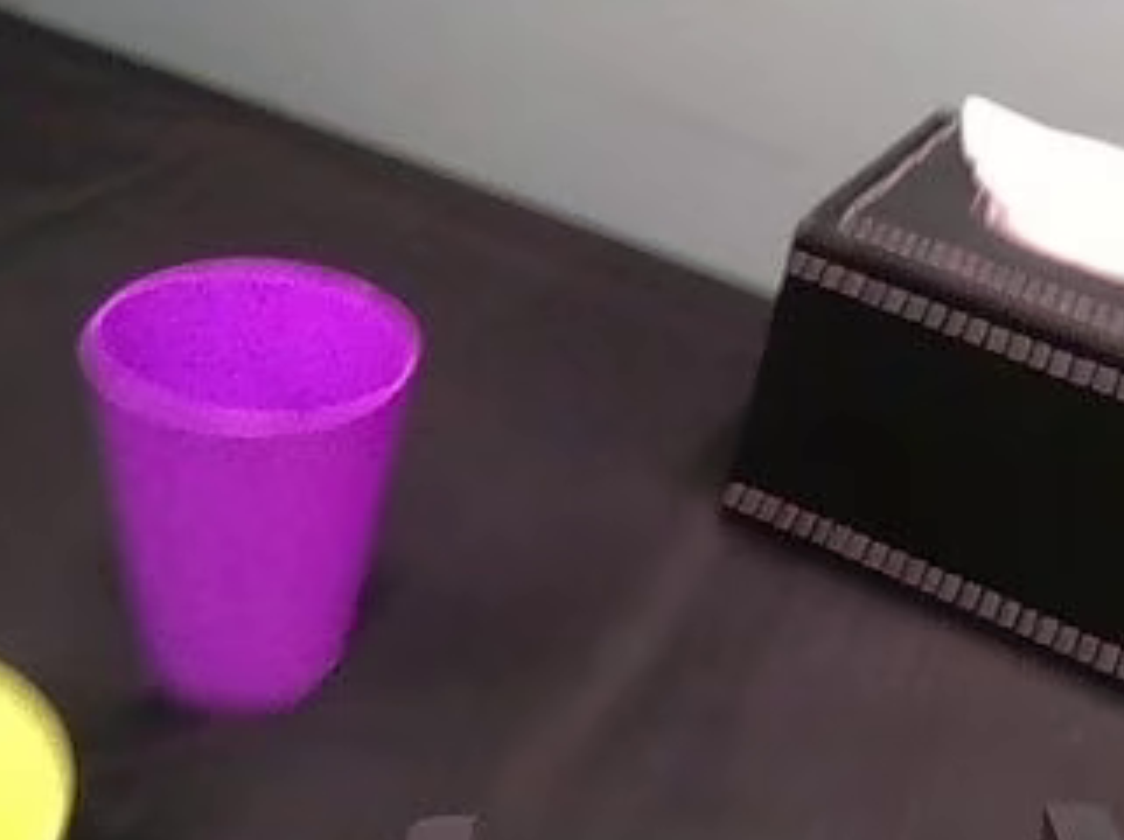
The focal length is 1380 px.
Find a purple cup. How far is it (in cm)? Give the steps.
Position in the image: (250, 379)
Opposite edges: (248, 260), (248, 708)
Size in the image = 708 − 260 = 448 px
Actual size ≈ 9.8 cm
Depth = focal length × actual size ÷ size in the image = 1380 × 9.8 ÷ 448 = 30.2 cm
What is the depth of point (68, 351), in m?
0.405
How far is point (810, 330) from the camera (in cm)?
35.5
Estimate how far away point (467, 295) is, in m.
0.479
